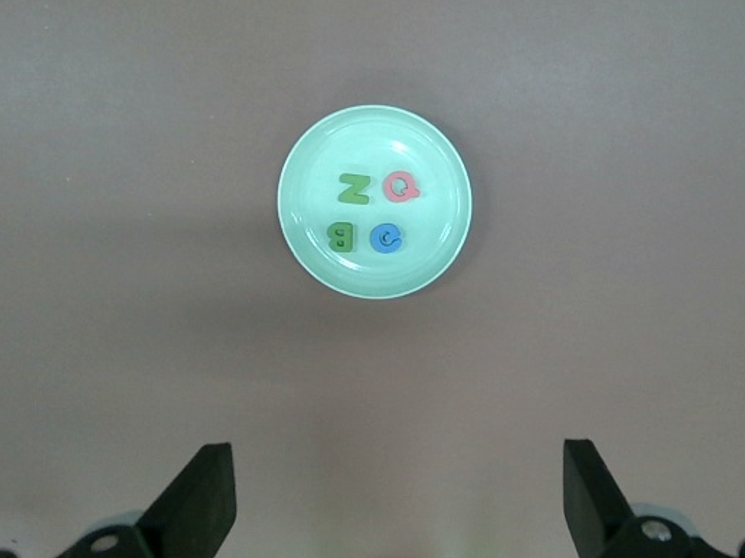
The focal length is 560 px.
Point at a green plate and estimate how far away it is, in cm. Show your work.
Location: (372, 183)
Edge pixels: (278, 201), (470, 201)
Apparent span = 470 - 278 = 192 px
Real span: about 19.6 cm
Distance = focal length * real span / apparent span = 560 * 19.6 / 192 = 57.2 cm
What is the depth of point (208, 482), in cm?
13.1
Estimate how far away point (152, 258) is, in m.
0.61
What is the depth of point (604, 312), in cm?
60.9
